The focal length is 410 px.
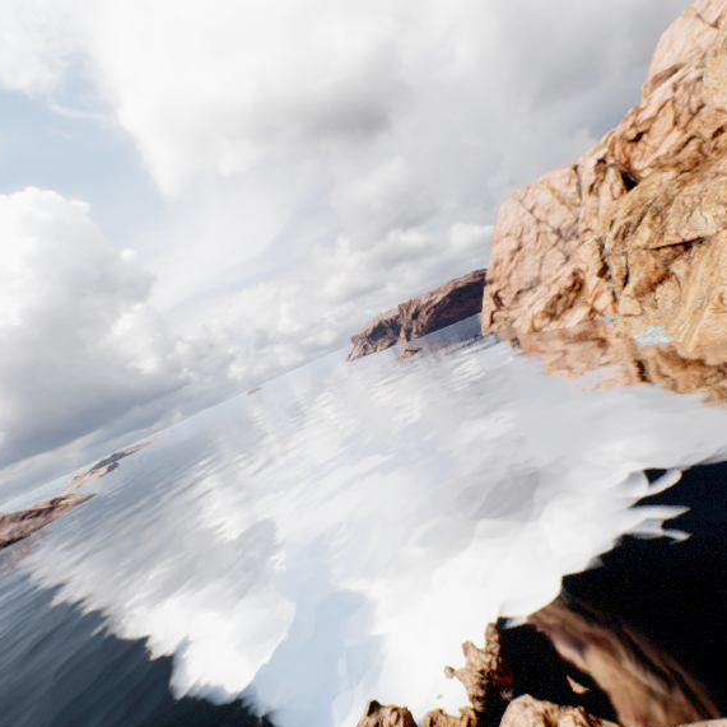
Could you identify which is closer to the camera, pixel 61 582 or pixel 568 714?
pixel 568 714

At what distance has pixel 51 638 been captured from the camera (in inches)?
1339

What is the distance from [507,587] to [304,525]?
19866mm

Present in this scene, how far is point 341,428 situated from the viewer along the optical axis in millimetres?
63995

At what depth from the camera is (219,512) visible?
1912 inches

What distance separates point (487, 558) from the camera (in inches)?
809

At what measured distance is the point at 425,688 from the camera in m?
15.1

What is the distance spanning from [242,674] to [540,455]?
22.1 metres

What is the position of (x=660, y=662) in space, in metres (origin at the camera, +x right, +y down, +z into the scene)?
(9.16, 9.25, 12.64)

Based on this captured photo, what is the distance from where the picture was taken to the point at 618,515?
64.2 ft

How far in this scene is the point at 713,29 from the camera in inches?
2604

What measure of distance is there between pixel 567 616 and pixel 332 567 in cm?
1465

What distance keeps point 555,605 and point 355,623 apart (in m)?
9.46

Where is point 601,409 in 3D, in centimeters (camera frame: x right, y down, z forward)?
(1816, 353, 3133)

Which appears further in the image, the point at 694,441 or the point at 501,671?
the point at 694,441

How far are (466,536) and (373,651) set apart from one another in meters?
7.97

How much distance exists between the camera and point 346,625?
792 inches

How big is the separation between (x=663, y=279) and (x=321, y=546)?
4367cm

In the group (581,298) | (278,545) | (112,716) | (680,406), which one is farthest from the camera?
(581,298)

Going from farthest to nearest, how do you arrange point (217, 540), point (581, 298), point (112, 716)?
1. point (581, 298)
2. point (217, 540)
3. point (112, 716)

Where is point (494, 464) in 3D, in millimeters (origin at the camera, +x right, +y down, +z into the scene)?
(9666, 7450, 30141)

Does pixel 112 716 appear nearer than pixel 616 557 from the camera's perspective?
No

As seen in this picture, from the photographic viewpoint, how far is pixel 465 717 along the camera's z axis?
13.4 m
